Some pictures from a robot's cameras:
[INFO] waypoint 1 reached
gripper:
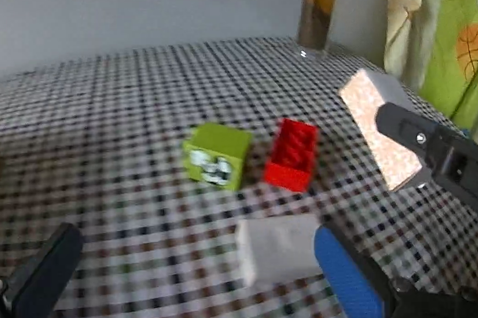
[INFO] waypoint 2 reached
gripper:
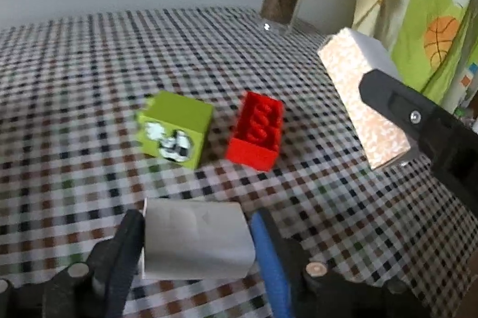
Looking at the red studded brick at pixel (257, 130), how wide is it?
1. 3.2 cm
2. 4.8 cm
1. 3.2 cm
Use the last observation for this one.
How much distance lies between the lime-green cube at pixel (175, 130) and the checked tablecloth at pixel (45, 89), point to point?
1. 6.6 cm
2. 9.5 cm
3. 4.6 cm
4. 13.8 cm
4. 13.8 cm
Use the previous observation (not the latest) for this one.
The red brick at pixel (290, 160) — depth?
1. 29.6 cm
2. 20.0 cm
2. 20.0 cm
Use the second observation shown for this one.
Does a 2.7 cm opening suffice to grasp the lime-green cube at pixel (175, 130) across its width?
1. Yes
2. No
2. No
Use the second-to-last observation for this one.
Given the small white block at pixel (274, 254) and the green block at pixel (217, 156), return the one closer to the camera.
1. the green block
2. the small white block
2. the small white block
